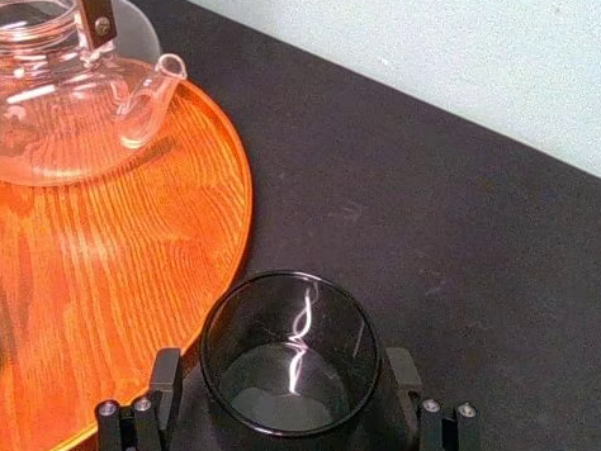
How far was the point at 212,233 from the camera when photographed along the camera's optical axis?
0.928 feet

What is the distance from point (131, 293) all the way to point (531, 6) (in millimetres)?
286

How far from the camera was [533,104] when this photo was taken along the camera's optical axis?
342 millimetres

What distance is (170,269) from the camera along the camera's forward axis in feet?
0.870

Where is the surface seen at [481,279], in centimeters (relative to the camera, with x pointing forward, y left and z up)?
(27.6, -9.7, -2.9)

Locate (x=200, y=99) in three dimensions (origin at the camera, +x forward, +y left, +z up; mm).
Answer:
(346, 70, 89)

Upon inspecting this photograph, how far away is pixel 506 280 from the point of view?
277 mm

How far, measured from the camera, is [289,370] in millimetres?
225

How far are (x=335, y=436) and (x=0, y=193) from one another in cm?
25.1

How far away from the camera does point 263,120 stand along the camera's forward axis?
360 millimetres

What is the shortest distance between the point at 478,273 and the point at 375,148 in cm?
11.2

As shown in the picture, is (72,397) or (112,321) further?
(112,321)

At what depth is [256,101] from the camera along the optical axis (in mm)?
374

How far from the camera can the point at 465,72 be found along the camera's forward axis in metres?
0.357

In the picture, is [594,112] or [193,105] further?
[193,105]

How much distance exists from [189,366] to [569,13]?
0.288 metres

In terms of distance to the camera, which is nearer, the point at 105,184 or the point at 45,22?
the point at 45,22
